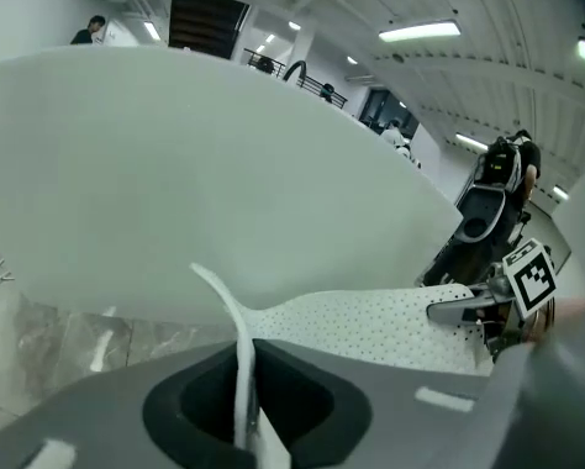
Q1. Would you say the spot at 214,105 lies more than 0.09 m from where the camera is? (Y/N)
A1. Y

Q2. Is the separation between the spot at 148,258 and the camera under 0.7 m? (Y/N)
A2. Y

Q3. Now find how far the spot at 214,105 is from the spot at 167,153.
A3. 0.097 m

